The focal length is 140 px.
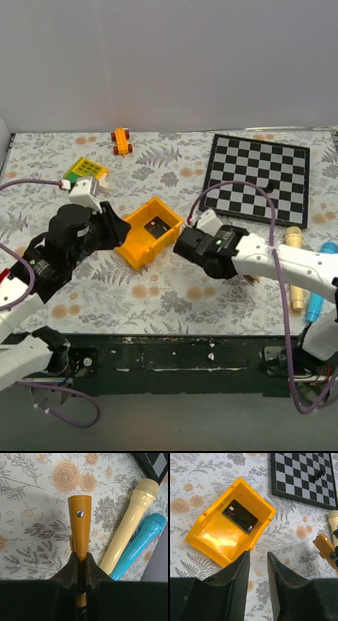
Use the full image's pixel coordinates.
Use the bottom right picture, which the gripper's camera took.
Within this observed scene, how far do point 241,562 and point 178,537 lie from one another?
0.258 m

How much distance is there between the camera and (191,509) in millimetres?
333

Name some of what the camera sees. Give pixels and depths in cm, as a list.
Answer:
- black credit card (240,516): 37.4 cm
- yellow bin (217,537): 34.4 cm

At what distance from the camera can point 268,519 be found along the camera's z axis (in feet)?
1.071

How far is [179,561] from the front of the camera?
30.2 centimetres

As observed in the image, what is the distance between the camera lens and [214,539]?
13.40 inches

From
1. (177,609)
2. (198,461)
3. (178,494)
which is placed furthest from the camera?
(198,461)

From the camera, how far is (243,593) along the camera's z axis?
9.7 centimetres

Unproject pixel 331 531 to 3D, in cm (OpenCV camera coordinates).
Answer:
(30.7, -2.0, 53.0)

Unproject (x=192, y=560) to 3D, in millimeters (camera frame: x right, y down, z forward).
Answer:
(-138, 52, 313)

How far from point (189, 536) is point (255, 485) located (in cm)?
25.3

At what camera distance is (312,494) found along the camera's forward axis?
1.622 feet

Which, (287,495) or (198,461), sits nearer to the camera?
(198,461)

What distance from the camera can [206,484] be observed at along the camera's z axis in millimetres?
362

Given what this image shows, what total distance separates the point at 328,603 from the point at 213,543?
0.329 meters

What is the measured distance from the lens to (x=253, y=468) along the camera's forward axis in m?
0.433

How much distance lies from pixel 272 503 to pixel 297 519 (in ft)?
0.348
